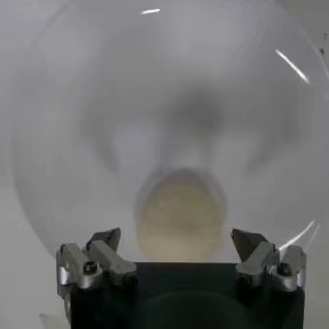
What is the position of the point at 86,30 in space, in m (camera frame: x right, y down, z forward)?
(-0.073, -0.125, 0.278)

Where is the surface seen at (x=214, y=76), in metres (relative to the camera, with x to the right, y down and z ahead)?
(0.050, -0.087, 0.294)

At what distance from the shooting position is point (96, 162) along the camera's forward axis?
0.289m

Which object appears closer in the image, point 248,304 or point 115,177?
point 248,304

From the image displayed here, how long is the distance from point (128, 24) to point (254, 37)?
0.403 feet

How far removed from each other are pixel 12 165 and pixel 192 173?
17.5 cm

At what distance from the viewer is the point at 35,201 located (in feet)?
0.934

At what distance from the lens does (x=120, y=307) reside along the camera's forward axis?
130 millimetres

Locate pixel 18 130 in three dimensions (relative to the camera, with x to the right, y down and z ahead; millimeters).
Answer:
(-138, -32, 278)

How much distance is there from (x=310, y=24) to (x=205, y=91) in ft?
0.432

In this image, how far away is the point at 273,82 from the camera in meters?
0.296

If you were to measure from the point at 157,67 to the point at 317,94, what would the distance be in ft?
0.536

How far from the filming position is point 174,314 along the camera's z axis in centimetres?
12.4

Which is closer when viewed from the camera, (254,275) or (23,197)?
(254,275)

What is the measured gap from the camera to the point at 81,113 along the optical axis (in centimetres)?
28.6

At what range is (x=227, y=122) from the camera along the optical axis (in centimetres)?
29.6

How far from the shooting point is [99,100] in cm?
28.7

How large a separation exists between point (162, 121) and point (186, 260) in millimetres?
140

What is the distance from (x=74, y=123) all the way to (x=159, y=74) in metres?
0.095

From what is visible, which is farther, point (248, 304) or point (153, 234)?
point (153, 234)

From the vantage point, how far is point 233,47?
11.49 inches
